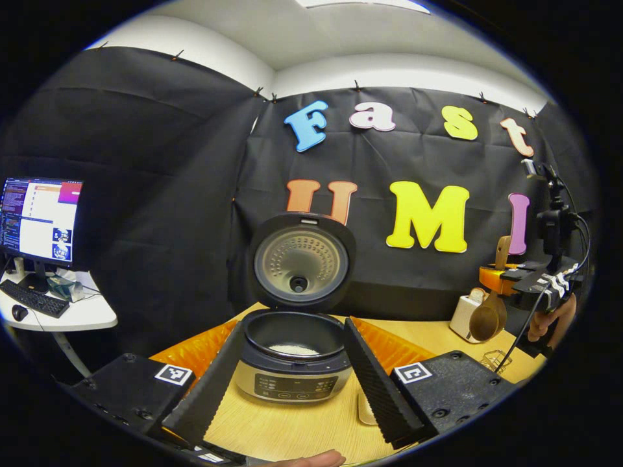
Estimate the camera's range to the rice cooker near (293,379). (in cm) 20.7
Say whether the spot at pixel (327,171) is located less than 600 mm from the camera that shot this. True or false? False
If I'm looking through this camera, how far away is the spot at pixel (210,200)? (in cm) 88.0
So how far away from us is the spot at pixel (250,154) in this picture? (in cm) 100.4
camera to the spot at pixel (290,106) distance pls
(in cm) 100.9
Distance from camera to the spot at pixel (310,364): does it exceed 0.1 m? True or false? True
